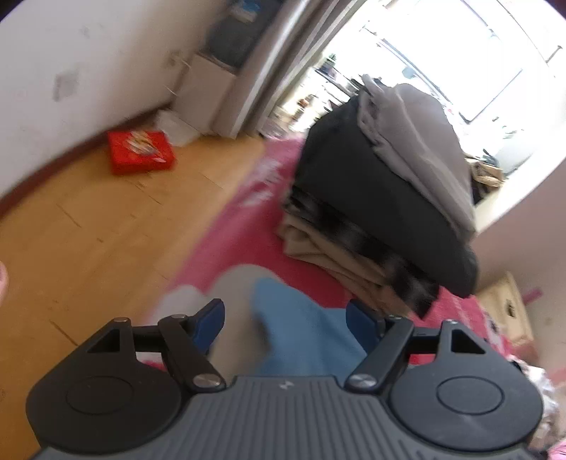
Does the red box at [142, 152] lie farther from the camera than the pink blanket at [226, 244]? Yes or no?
yes
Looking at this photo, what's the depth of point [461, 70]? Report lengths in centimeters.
I'd say 191.1 centimeters.
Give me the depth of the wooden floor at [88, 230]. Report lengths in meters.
Approximately 0.625 meters.
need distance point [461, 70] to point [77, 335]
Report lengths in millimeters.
It comes to 3508 millimeters.
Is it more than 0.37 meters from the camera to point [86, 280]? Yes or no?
yes
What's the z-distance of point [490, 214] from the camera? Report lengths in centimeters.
About 135.7 centimeters.
